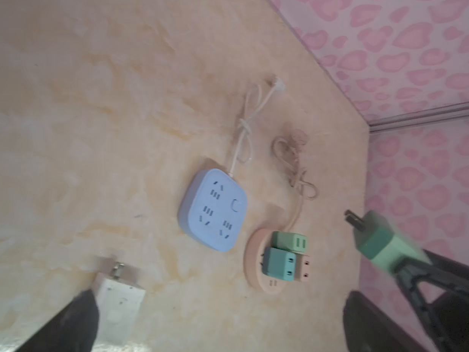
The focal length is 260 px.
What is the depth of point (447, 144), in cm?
72.7
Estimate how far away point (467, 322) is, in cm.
18.2
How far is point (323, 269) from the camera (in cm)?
59.9
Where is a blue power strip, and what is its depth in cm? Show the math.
Position in the image: (213, 207)
Opposite edges: (199, 241), (230, 178)
Apparent size = sqrt((230 - 199)^2 + (241 - 178)^2) = 70 px
Actual size ≈ 9.9 cm
Distance from the camera = focal length * actual size / apparent size = 260 * 9.9 / 70 = 36.8 cm
